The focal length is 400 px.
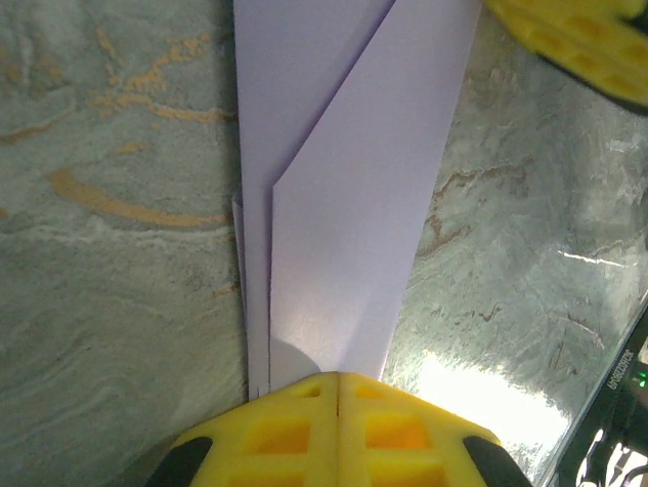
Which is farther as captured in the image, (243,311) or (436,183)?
(436,183)

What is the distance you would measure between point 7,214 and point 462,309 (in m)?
0.117

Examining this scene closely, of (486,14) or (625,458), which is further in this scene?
(625,458)

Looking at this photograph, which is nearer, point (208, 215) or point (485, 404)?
point (208, 215)

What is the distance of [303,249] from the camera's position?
7.9cm

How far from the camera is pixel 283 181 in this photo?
0.072m

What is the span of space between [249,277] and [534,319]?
0.487 feet

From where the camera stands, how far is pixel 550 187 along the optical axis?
0.512 ft

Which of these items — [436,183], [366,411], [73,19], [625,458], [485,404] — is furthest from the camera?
[625,458]

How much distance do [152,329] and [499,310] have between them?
12.4 cm

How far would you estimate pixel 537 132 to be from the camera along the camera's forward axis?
140 mm

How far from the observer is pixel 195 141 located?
6.3 cm

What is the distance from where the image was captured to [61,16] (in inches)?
1.93

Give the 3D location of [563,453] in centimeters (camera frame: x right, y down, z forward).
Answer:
(15.5, 13.6, 25.5)

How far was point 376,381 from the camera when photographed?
0.084 meters

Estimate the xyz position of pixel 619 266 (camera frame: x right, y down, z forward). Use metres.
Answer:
(0.190, 0.014, 0.254)

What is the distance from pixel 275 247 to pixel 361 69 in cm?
3.9

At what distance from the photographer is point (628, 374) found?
0.982ft

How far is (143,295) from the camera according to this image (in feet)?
0.203

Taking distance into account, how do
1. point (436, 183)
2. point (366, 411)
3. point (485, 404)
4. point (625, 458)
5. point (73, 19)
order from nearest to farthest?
point (73, 19) → point (366, 411) → point (436, 183) → point (485, 404) → point (625, 458)

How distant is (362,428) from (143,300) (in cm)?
4.1

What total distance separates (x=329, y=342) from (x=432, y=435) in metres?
0.031

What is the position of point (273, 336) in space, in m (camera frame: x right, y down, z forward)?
(-0.010, 0.018, 0.078)
